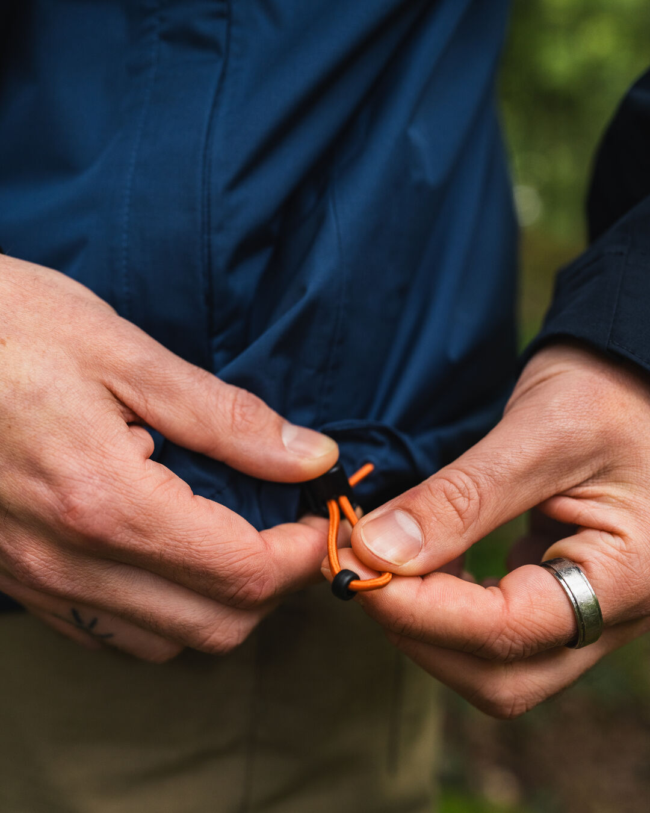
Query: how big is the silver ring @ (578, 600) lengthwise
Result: 0.9 in.
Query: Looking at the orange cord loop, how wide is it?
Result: 0.7 in.
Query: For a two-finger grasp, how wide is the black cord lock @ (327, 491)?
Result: 0.5 in.
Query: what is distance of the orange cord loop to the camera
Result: 8.4 in.
